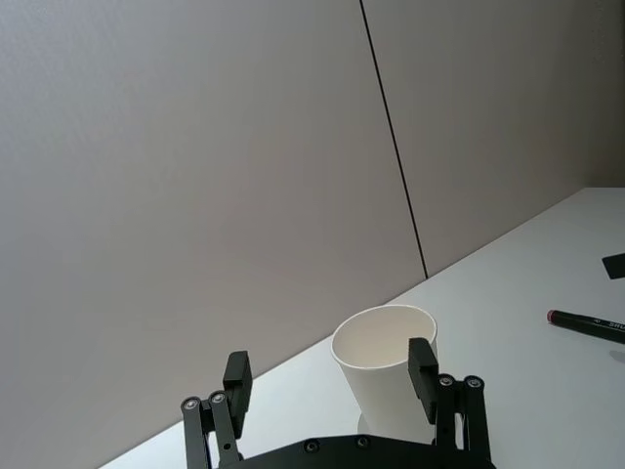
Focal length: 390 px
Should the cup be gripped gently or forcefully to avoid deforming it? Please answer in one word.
Gently
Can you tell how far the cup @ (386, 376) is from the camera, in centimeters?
About 28.8 cm
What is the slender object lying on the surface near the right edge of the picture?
It is a black pen or marker with a red end.
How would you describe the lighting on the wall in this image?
The lighting on the wall is soft and somewhat dim, with the upper right corner being darker.
